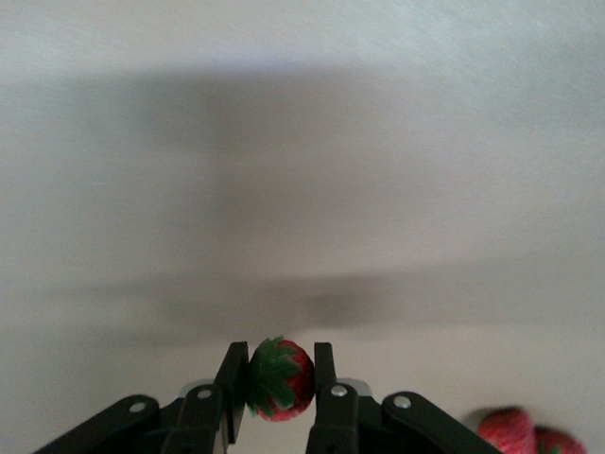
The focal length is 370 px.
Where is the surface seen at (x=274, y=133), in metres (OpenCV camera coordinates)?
(-0.013, -0.041, 0.157)

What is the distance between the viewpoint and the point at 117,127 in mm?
160

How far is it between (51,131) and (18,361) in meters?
0.149

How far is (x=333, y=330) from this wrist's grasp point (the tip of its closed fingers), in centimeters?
4.4

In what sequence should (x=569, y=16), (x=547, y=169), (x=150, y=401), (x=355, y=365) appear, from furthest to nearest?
(x=355, y=365) > (x=547, y=169) > (x=569, y=16) > (x=150, y=401)

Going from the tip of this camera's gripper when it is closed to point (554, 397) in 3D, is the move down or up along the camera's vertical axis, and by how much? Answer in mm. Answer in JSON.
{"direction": "down", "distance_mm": 38}

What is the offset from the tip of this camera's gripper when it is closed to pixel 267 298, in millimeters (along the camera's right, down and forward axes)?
(-9, -23, 29)

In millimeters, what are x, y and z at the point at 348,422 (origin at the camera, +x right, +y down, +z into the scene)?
(12, 52, 98)

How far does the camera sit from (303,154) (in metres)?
0.160

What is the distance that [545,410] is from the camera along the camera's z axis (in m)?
0.215

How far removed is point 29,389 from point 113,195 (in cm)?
15.3

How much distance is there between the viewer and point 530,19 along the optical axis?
5.29 inches

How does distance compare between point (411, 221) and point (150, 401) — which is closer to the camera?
point (150, 401)

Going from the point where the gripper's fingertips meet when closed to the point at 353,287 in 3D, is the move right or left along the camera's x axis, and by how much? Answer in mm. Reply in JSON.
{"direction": "right", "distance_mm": 35}

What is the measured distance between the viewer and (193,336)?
0.205 metres

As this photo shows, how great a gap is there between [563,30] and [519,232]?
0.083 m

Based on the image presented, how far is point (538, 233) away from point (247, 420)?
0.197 m

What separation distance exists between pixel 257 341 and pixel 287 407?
0.072 m

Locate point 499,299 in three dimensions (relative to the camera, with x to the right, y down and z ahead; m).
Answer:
(0.099, 0.036, 0.185)

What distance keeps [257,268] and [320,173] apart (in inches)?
2.30

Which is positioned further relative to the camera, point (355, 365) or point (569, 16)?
point (355, 365)

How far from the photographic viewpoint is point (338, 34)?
0.460 ft

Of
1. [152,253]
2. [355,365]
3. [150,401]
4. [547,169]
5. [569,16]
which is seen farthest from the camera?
[355,365]

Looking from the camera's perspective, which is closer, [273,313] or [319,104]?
[319,104]

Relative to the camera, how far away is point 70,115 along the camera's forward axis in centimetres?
15.9

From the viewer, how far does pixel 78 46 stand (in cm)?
14.7

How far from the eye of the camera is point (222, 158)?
163 millimetres
